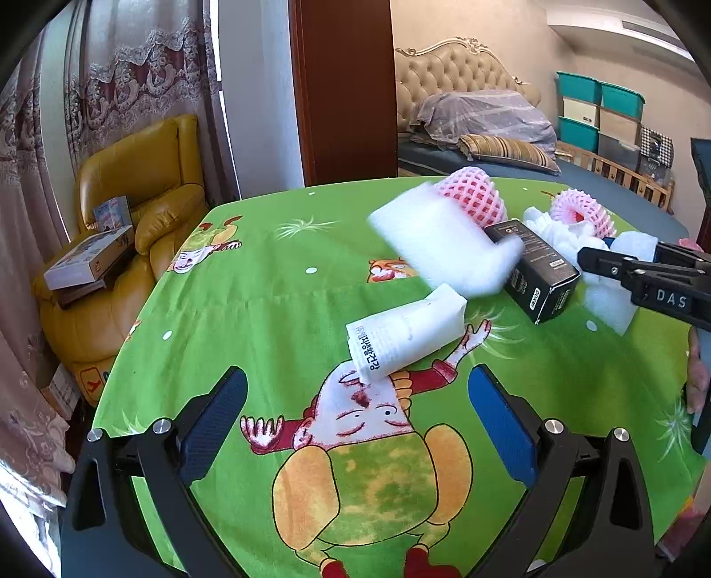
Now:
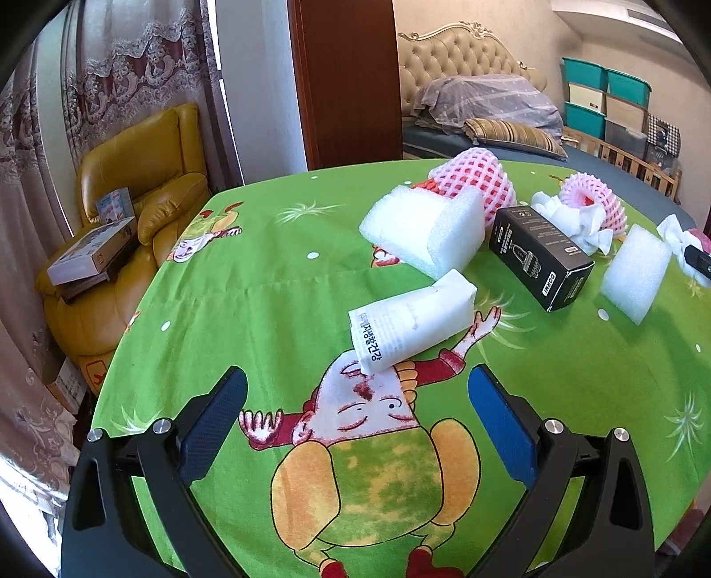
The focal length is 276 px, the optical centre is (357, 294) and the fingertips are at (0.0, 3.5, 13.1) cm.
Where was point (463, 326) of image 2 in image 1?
[455, 337]
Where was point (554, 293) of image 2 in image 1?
[540, 307]
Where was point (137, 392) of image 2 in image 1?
[139, 399]
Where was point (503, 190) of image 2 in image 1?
[495, 207]
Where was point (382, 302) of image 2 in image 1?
[378, 315]
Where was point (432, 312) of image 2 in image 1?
[425, 324]
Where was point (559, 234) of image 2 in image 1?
[546, 248]
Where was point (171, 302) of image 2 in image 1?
[172, 312]
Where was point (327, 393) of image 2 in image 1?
[326, 401]
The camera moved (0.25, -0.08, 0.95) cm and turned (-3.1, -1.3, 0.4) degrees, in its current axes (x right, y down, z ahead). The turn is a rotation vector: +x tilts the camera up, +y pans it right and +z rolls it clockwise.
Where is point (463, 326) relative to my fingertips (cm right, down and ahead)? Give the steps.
In image 1: (455, 337)
Lens distortion: small
Without the rotation = (455, 337) rotated by (3.1, 1.3, -0.4) degrees = (462, 321)
Disparity in y = 321 − 326 = -5 px, too small to triangulate
Estimated depth ≈ 15.1 cm
Right of the camera ≈ 6.2 cm
Down from the camera ≈ 1.9 cm
From the fingertips = (right, down, depth) − fingertips = (6.2, 1.9, 15.1) − (0.0, 3.5, 13.1) = (6.2, -1.6, 2.0) cm
Would closing now pinch that exact spot? no
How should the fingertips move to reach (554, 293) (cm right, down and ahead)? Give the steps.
In image 1: (540, 307)
Lens distortion: too large to triangulate
Estimated depth ≈ 15.5 cm
Right of the camera ≈ 13.6 cm
Down from the camera ≈ 0.0 cm
From the fingertips = (right, down, depth) − fingertips = (13.6, 0.0, 15.5) − (0.0, 3.5, 13.1) = (13.6, -3.5, 2.4) cm
Would closing now pinch that exact spot? no
